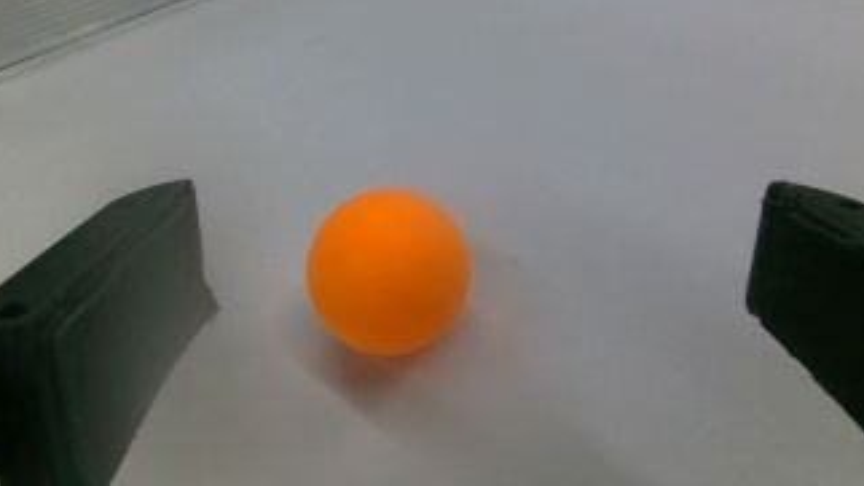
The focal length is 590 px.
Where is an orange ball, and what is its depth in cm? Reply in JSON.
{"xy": [387, 261], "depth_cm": 12.8}
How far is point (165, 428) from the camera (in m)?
0.136
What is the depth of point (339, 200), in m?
0.191
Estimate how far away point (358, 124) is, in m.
0.222
